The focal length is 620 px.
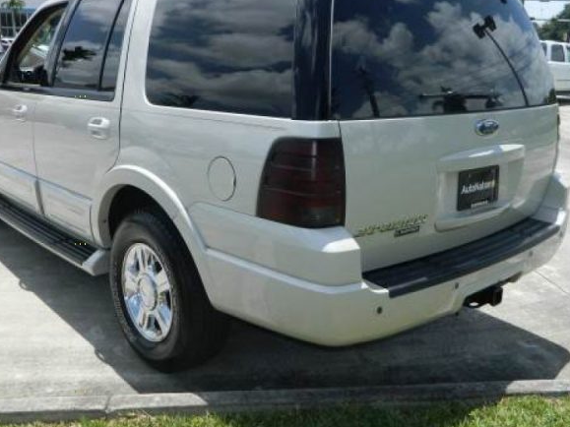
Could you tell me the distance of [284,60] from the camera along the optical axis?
8.14 feet

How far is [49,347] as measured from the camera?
3553mm

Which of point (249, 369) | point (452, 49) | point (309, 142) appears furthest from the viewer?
point (249, 369)

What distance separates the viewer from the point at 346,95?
2453 millimetres

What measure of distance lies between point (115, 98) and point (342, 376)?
6.29ft

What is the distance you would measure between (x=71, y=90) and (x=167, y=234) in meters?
1.36

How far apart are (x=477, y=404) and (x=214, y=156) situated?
1726 mm

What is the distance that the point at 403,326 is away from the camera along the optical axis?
2671 mm

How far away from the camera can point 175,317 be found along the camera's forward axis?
3.03 metres

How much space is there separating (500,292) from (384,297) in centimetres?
84

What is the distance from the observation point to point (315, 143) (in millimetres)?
2371

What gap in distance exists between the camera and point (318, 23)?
7.91ft

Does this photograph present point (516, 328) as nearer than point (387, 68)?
No

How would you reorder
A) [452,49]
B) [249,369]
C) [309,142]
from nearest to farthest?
1. [309,142]
2. [452,49]
3. [249,369]

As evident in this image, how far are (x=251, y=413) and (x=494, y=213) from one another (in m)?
1.54

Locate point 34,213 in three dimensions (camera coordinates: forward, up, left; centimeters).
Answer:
(456, 0, 186)

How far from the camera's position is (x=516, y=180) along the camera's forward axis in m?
3.24

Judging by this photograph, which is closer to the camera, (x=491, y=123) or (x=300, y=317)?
(x=300, y=317)

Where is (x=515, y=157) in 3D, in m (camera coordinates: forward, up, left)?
(3.14, 0.28, -1.16)

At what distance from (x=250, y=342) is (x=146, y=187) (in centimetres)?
121

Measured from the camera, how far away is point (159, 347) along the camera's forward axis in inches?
126

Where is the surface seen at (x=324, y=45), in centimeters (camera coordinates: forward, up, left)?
(240, 66, -15)

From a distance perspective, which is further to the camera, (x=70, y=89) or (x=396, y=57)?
(x=70, y=89)
